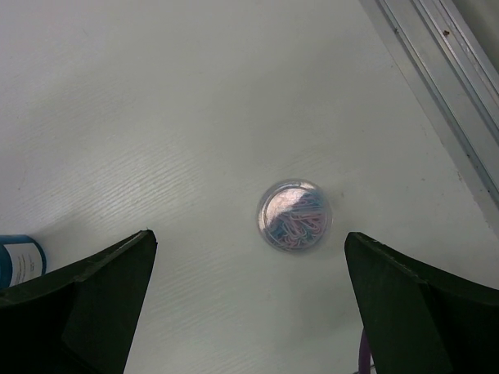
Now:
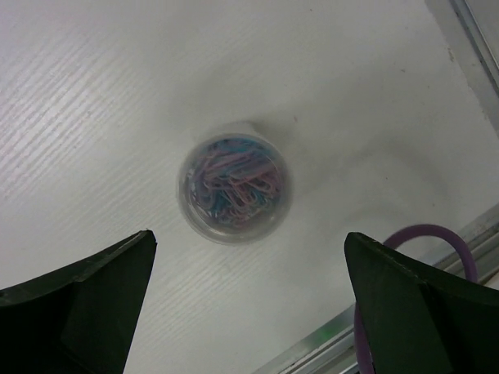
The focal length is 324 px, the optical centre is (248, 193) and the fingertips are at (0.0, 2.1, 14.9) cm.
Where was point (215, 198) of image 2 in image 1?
[277, 227]
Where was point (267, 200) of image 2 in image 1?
[312, 237]
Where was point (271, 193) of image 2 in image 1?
[316, 233]
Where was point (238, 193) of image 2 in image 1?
[294, 226]
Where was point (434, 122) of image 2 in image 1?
[447, 220]
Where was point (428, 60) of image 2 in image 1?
[442, 176]
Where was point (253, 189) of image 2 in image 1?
[304, 226]
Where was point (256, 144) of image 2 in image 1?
[314, 195]
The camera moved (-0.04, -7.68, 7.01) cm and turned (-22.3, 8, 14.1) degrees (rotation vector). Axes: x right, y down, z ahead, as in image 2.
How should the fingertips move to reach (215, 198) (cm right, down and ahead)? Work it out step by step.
Match in image 1: (277, 227)
Lens distortion: small
Corrected for the turn = (277, 227) rotated by (22.3, -8, -14.1) degrees = (223, 97)
Shift in y = 97 - 198 = -101 px
Pixels from centre = 97 - 193 = -96 px
Depth = (focal length × move down - pixels from centre × move ahead) / shift = (324 × (-7.68) - (-96) × 7.01) / (-101) = (-2488.32 - (-672.96)) / (-101) = -1815.36 / (-101) = 18.0 cm
Right of the camera = (x - centre x) × depth / focal length = (215 - 248) × 18.0 / 324 = -1.8 cm
Down from the camera = (y - centre y) × depth / focal length = (198 - 193) × 18.0 / 324 = 0.3 cm
From the fingertips = (right, down, depth) - fingertips = (-1.8, 0.3, 18.0) - (0.0, 2.1, 14.9) = (-1.8, -1.8, 3.1) cm
Between the fingers? no
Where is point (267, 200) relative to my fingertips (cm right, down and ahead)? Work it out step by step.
Match in image 1: (312, 237)
Lens distortion: small
Corrected for the turn = (312, 237) rotated by (22.3, -8, -14.1) degrees = (260, 98)
Shift in y = 98 - 200 = -102 px
Pixels from centre = 98 - 193 = -95 px
Depth = (focal length × move down - pixels from centre × move ahead) / shift = (324 × (-7.68) - (-95) × 7.01) / (-102) = (-2488.32 - (-665.95)) / (-102) = -1822.37 / (-102) = 17.9 cm
Right of the camera = (x - centre x) × depth / focal length = (267 - 248) × 17.9 / 324 = 1.0 cm
Down from the camera = (y - centre y) × depth / focal length = (200 - 193) × 17.9 / 324 = 0.4 cm
From the fingertips = (right, down, depth) - fingertips = (1.0, 0.4, 17.9) - (0.0, 2.1, 14.9) = (1.0, -1.7, 3.0) cm
Between the fingers? no
